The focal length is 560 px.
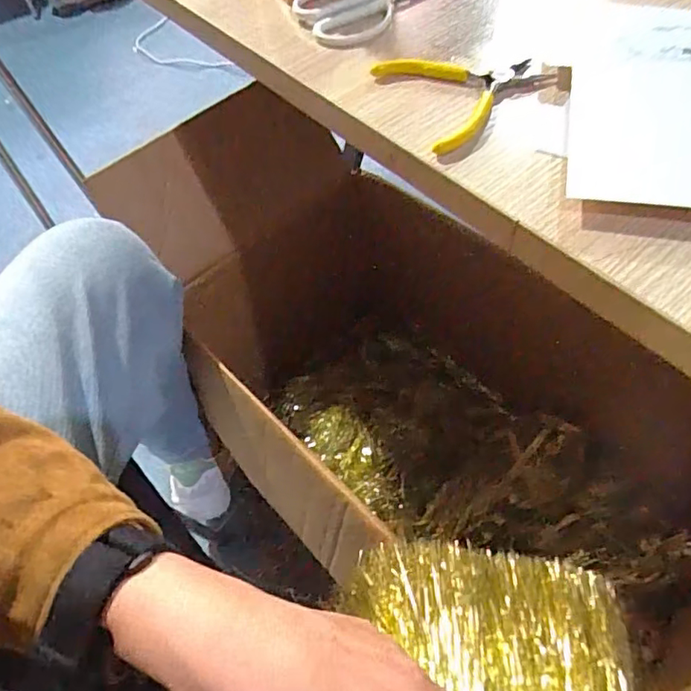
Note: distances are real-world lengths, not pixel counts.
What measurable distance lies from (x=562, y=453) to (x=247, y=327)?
53.0 centimetres

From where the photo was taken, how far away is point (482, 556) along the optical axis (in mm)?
379

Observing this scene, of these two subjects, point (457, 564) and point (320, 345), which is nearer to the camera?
point (457, 564)

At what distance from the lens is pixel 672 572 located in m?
0.629

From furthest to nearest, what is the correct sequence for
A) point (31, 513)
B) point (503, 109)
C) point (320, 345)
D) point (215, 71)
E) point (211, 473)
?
point (215, 71), point (320, 345), point (211, 473), point (503, 109), point (31, 513)

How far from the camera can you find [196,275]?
0.690m

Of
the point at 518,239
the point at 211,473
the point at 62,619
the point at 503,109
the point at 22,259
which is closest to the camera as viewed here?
the point at 62,619

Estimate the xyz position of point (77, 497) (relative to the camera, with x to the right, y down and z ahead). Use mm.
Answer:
(-129, 73, 269)

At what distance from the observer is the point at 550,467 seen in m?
0.750

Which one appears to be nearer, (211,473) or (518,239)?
(518,239)

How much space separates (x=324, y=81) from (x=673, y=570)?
24.71 inches

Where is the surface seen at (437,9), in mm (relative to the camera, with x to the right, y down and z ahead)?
(72, -262, 437)

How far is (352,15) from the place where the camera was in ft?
1.412

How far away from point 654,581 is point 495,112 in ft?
1.837

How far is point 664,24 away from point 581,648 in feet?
1.328

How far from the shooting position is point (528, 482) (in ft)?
2.472

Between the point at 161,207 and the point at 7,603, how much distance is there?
49.7cm

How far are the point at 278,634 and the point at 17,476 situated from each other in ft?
0.473

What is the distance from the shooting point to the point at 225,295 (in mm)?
902

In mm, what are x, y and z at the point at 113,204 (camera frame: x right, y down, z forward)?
(-263, -160, 636)

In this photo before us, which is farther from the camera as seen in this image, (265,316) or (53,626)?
(265,316)

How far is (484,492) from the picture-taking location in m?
0.764

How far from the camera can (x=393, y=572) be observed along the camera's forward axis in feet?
1.213
